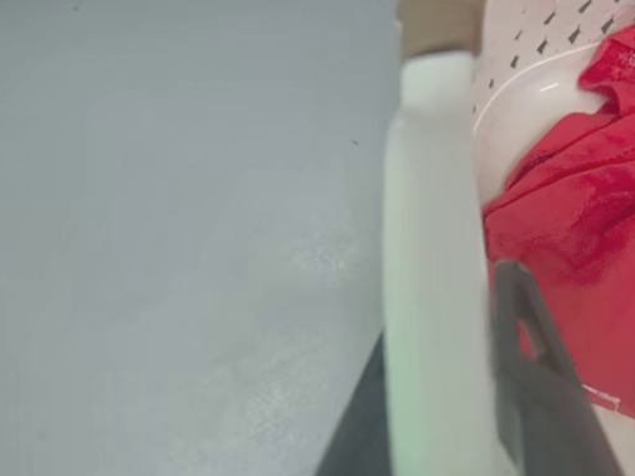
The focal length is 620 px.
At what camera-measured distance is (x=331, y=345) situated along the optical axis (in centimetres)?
27.1

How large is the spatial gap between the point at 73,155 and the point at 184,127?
4.8cm

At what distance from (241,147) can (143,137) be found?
4.1cm

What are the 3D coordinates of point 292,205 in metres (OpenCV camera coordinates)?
(-0.009, -0.014, 0.287)

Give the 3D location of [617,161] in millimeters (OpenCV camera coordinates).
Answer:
(106, -28, 203)

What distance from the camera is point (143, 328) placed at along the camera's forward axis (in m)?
0.289

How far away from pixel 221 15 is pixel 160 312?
0.428ft

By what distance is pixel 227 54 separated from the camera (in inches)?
11.30

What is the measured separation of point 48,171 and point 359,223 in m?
0.133

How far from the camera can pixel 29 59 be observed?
29.8 cm

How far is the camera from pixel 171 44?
0.290m

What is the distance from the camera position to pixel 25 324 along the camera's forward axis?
30.2cm

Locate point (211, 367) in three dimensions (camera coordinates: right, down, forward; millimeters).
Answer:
(-41, 53, 273)

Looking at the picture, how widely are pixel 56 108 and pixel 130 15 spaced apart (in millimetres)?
51

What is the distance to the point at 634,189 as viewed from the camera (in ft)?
0.661

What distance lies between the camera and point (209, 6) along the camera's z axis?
0.941 ft

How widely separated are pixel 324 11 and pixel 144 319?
0.504 feet

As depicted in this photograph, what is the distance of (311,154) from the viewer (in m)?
0.285
